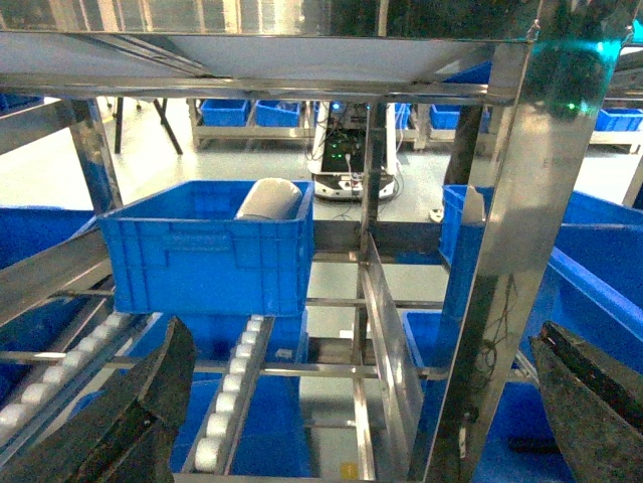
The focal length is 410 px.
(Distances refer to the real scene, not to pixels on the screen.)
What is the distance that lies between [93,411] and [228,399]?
0.444 meters

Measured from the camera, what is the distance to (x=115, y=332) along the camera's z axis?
62.5cm

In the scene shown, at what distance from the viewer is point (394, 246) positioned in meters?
1.021

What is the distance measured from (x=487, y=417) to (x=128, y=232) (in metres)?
0.548

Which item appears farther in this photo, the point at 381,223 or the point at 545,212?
the point at 381,223

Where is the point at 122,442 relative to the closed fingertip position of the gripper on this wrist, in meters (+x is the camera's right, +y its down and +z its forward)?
(-0.045, 0.011, -0.031)

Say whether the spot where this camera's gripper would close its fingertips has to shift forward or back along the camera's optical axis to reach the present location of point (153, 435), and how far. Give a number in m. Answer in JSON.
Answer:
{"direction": "back", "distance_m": 0.022}

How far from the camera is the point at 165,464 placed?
85mm

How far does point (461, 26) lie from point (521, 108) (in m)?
0.044

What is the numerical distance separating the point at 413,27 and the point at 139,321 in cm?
66.7

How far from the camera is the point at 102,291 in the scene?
81.2 cm

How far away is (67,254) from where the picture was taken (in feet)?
2.814

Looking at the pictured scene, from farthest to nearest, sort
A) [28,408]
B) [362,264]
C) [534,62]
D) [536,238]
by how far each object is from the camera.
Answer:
[362,264] > [28,408] > [536,238] > [534,62]

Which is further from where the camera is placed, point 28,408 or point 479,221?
point 28,408

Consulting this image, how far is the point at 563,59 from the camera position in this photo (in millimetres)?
169

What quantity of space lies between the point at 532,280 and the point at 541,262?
11 millimetres

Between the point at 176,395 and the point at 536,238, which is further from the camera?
the point at 536,238

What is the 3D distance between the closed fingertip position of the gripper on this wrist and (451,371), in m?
0.184

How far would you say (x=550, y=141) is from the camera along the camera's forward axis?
0.611ft

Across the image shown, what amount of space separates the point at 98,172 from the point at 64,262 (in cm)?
22.5

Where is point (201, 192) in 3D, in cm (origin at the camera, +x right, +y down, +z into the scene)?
(-31.6, -13.5, 98.8)

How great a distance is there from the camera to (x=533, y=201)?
198mm

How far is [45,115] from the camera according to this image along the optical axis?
2.686 feet

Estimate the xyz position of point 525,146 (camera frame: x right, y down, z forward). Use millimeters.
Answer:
(91, -47, 186)

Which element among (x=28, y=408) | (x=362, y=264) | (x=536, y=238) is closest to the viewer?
(x=536, y=238)

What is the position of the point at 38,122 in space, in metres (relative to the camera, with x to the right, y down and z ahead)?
(-0.583, -0.250, 0.802)

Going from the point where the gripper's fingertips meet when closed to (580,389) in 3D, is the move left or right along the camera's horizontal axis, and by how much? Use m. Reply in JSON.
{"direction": "right", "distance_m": 0.043}
